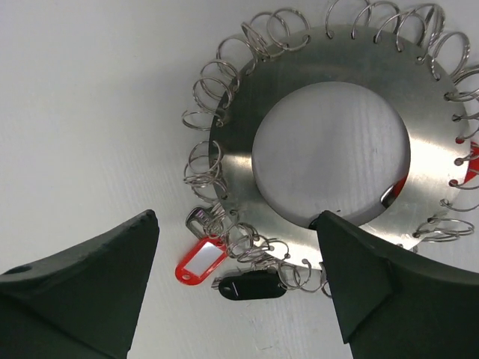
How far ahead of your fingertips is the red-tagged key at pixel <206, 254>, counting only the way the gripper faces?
0.8 centimetres.
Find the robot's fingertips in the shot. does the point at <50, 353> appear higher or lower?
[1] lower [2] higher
1
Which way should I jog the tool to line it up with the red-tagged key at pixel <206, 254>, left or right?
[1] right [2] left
2
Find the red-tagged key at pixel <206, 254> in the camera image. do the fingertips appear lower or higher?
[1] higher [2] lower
1
